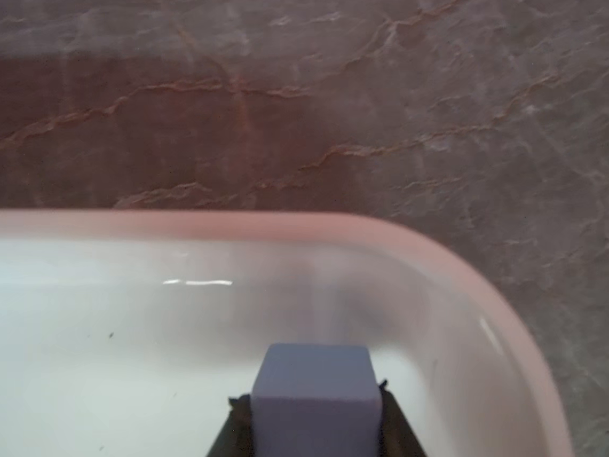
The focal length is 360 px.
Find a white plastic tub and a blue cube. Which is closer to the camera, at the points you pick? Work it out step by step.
White plastic tub: pixel (85, 330), depth: about 12.9 cm
Blue cube: pixel (316, 397), depth: about 7.8 cm
Depths: 7.8 < 12.9
Answer: blue cube
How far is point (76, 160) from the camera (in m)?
0.139
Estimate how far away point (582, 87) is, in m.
0.152
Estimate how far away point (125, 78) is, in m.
0.144
